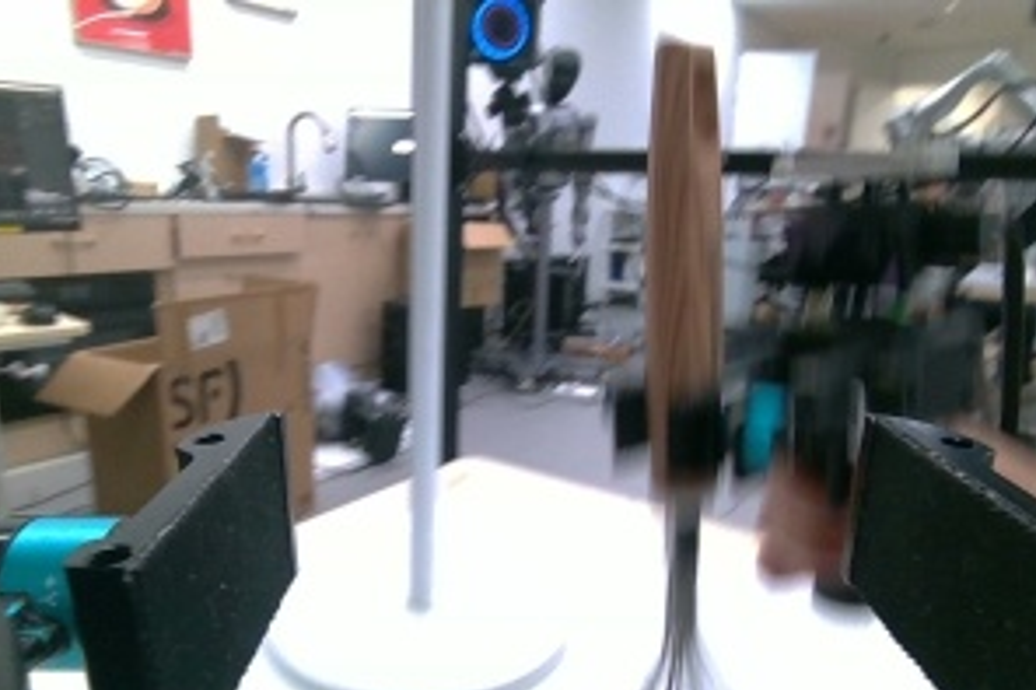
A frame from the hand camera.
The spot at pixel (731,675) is 0.0 inches above the work surface.
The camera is 11.3 inches above the work surface.
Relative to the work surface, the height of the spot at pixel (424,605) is 0.6 inches.
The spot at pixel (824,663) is 0.0 inches above the work surface.
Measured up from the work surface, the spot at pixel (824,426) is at 8.8 inches.
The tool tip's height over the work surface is 9.7 inches.
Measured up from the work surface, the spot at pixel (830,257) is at 10.7 inches.
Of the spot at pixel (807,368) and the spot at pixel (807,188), the spot at pixel (807,188) is higher.
